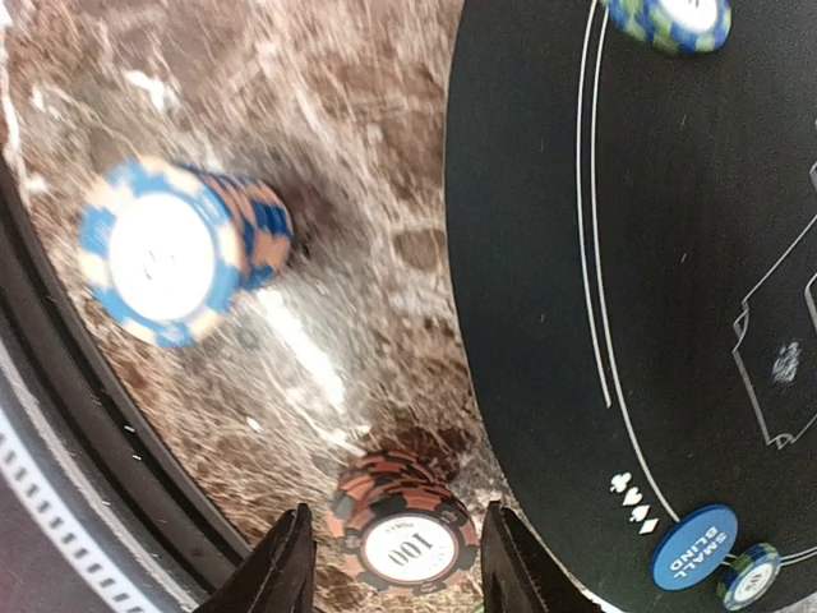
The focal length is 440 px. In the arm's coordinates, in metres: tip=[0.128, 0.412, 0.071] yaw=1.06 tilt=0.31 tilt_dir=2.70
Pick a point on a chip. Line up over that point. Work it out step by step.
Chip: at (696, 24)
Where the gripper would land: (400, 490)
Error right in the image ≈ 0.102 m
Error up in the image ≈ 0.145 m
Image right, in the arm's axes = (cos(yaw), sin(yaw)) = (cos(1.06), sin(1.06)) = (0.489, 0.872)
Image up, in the arm's axes = (-sin(yaw), cos(yaw)) = (-0.872, 0.489)
Move = error right × image right + error up × image up = 0.102 × (0.489, 0.872) + 0.145 × (-0.872, 0.489) = (-0.077, 0.160) m
Goal = tip + move = (0.128, 0.412) + (-0.077, 0.160) = (0.051, 0.572) m
Distance to move = √((-0.077)² + 0.160²) = 0.178 m
Lined up to begin with (within 0.02 m)? 0.178 ≥ 0.02, so no
